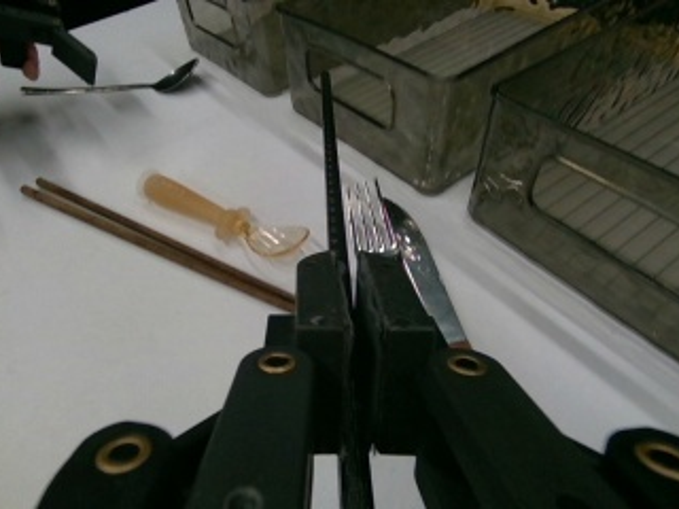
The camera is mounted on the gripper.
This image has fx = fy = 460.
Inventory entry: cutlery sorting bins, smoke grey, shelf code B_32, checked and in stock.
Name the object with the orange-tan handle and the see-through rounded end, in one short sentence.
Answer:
It is a small spoon.
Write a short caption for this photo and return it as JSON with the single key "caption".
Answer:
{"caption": "A black gripper above a white table with utensils and clear grey bins"}
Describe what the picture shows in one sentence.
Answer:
A black gripper holds a thin dark object over a white table where chopsticks, spoons, a fork and a knife lie near see-through grey bins.
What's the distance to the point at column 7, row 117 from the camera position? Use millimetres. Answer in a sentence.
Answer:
It's roughly 388 mm from the lens.
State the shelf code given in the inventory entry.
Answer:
B_32
